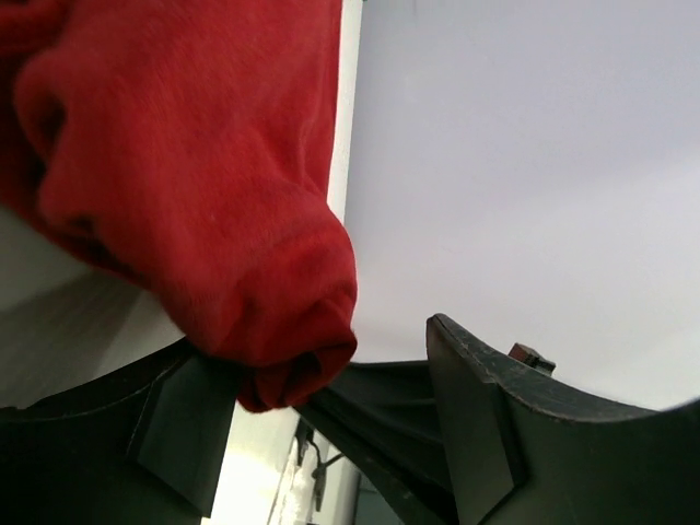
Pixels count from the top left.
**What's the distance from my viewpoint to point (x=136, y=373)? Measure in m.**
0.089 metres

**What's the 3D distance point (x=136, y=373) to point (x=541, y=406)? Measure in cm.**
7.9 centimetres

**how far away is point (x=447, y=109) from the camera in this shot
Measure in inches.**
27.0 inches

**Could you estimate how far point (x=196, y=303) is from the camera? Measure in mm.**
97 millimetres

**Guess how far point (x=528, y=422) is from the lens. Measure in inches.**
2.5 inches

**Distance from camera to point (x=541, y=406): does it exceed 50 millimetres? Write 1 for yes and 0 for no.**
1

